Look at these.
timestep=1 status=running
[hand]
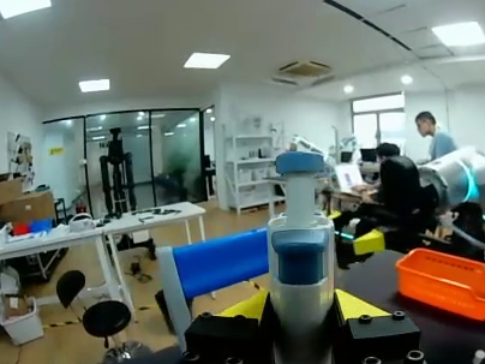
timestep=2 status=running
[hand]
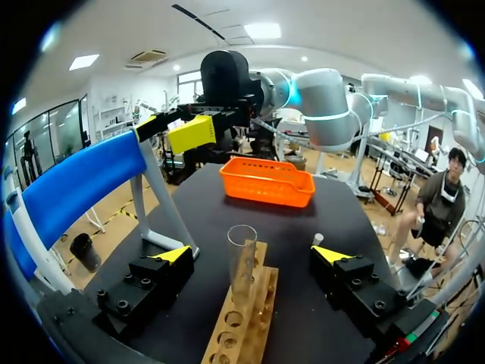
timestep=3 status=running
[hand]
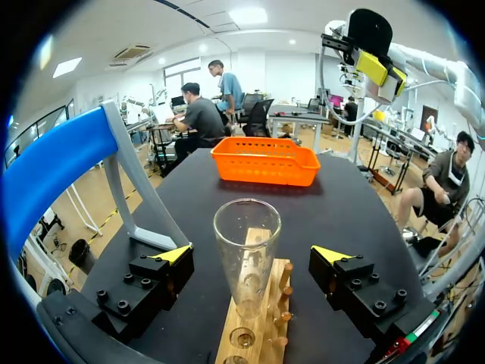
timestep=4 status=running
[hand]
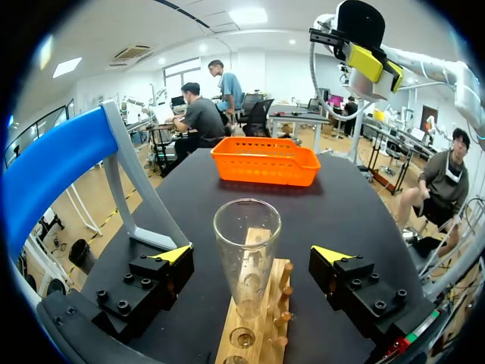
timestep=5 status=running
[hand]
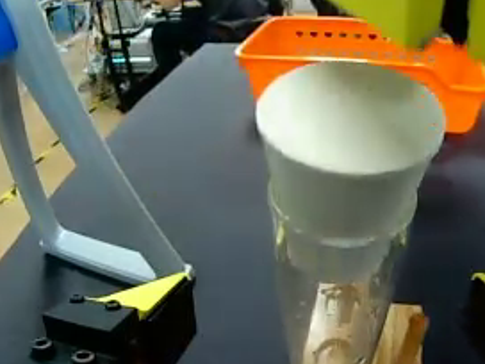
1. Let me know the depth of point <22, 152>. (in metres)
0.26 m
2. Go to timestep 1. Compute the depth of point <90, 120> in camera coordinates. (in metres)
4.93 m
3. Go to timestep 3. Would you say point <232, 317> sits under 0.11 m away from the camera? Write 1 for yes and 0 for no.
0
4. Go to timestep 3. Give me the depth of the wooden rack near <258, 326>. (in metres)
0.15 m
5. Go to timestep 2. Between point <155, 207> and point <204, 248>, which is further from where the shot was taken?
point <155, 207>
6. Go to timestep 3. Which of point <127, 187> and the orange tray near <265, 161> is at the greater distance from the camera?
point <127, 187>
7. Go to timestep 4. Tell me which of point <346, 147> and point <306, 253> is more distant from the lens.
point <346, 147>
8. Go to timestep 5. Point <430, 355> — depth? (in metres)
0.21 m
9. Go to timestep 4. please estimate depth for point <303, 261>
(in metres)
0.25 m
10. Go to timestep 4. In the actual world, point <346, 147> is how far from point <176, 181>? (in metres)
3.68 m
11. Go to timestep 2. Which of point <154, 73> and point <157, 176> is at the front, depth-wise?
point <157, 176>
